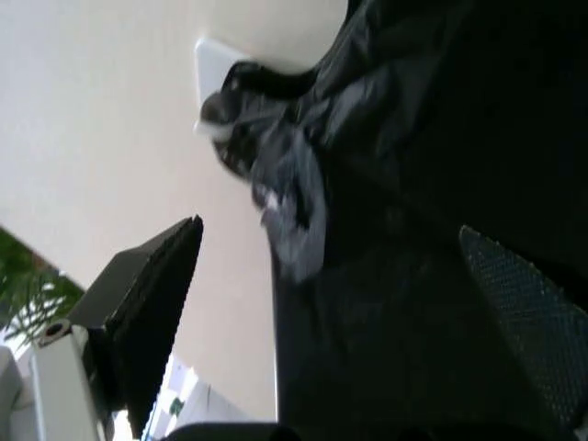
Input: please estimate depth for pixel [28, 319]
A rough figure will do. Answer in a sentence.
Output: The camera is 1.18 m from pixel [28, 319].
Input: How much distance separates the camera from pixel [52, 306]? A rough figure will do. Answer in a sentence.
Output: I'd estimate 1.23 m.
Input: Estimate the distance between the camera and pixel [262, 151]. A rough figure will do. Tell me briefly.
Output: Estimated at 0.17 m.
Input: Can you tell how far pixel [322, 160] is from the camera? A rough figure will do. Tell me briefly.
Output: Somewhere near 0.16 m.
Input: What is the depth value of pixel [271, 131]? A rough figure will do. Tell me briefly.
Output: Approximately 0.17 m.
